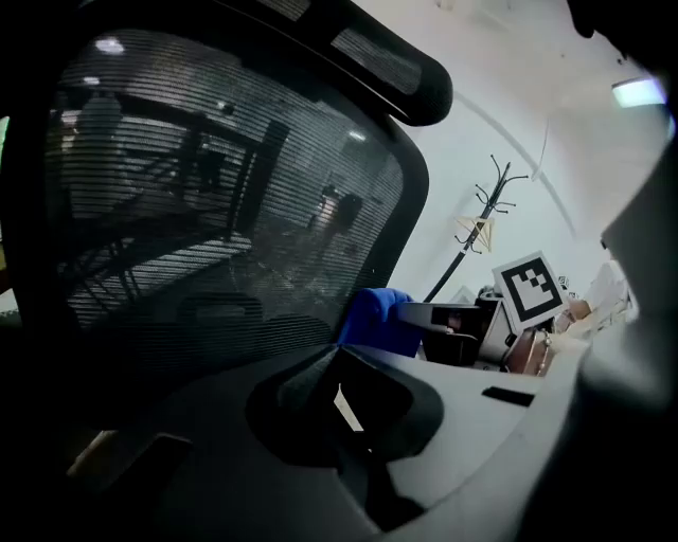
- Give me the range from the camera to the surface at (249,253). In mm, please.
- Its depth is about 145 millimeters.
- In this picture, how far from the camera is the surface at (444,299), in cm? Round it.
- I'd estimate 127 centimeters.
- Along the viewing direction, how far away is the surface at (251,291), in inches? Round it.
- Roughly 6 inches from the viewpoint.
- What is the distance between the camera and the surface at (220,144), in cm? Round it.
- Close to 9 centimeters.
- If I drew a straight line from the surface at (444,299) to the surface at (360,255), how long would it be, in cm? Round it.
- It comes to 142 centimeters.
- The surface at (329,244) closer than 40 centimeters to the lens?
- Yes
